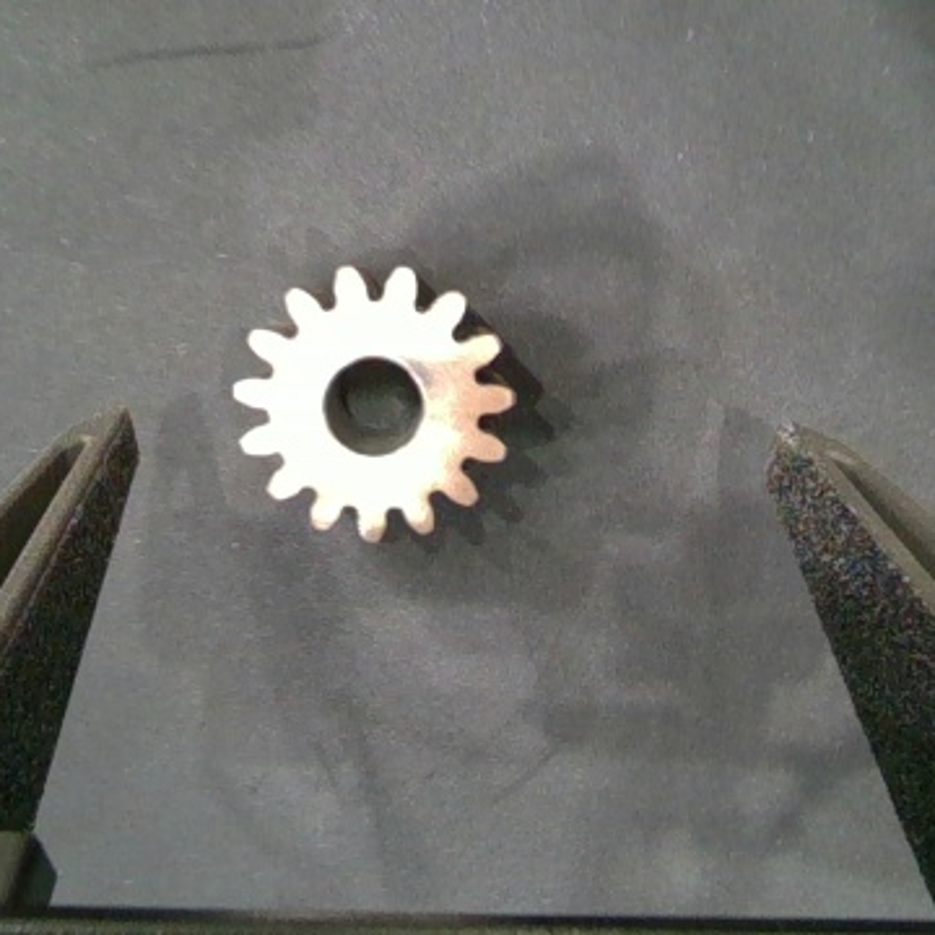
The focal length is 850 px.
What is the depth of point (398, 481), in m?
0.128
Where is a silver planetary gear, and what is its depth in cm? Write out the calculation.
Position in the image: (372, 349)
Opposite edges: (355, 271), (391, 510)
Apparent size = √((391 − 355)² + (510 − 271)²) = 242 px
True size ≈ 3.6 cm
Distance from the camera = focal length × true size ÷ apparent size = 850 × 3.6 ÷ 242 = 12.6 cm
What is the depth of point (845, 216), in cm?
14.2
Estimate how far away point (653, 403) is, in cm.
15.0
